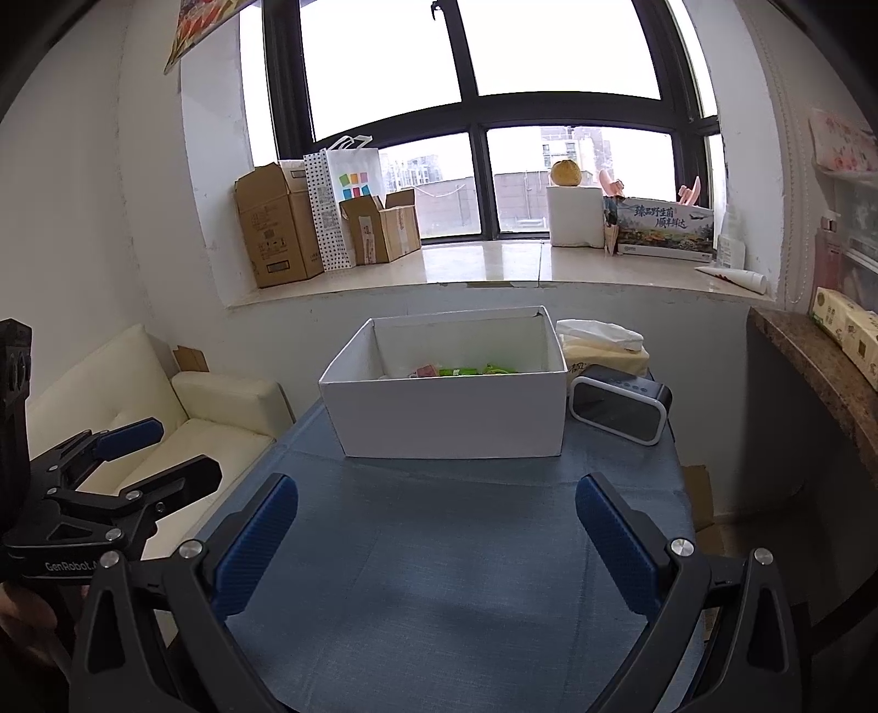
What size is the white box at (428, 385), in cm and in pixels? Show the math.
True size ~ 27.8 cm
Edge pixels: (320, 389), (566, 380)
Apparent size = sqrt((566 - 320)**2 + (389 - 380)**2) = 246 px
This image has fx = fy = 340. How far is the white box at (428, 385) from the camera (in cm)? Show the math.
Distance = focal length * true size / apparent size = 340 * 27.8 / 246 = 38.4 cm
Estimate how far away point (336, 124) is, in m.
1.017
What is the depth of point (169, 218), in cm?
76.7
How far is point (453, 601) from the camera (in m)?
0.253
